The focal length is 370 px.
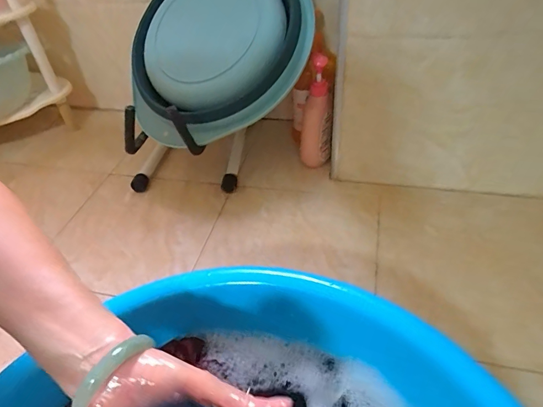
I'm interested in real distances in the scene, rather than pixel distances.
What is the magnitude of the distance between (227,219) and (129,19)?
0.540 meters

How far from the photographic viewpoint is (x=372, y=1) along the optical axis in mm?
582

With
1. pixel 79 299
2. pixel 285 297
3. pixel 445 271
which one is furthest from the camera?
pixel 445 271

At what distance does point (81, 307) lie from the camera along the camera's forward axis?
0.896 feet

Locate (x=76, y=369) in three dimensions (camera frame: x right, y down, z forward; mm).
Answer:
(-133, 113, 254)

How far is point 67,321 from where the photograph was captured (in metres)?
0.264

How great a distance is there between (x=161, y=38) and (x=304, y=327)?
590 mm

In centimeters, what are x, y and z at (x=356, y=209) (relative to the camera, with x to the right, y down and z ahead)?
(15.7, 1.2, 69.5)

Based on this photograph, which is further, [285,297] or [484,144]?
[484,144]

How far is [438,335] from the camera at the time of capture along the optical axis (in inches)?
13.02

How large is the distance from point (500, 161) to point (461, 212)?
0.377 ft

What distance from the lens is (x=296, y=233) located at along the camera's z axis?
2.224 feet

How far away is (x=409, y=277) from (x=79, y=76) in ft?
3.213

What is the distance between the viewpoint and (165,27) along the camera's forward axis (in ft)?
2.314

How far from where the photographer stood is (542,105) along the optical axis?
2.021 feet

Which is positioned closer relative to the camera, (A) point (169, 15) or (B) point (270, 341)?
(B) point (270, 341)

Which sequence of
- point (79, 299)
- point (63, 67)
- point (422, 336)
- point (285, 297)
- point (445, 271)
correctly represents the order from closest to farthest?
point (79, 299) → point (422, 336) → point (285, 297) → point (445, 271) → point (63, 67)

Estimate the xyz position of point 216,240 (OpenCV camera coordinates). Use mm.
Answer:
(-98, 67, 668)

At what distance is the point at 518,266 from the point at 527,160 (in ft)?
0.683

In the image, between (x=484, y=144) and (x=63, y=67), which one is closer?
(x=484, y=144)

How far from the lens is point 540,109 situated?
2.037ft

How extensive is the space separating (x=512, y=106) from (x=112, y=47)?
34.66 inches

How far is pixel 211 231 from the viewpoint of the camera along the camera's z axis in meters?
0.684
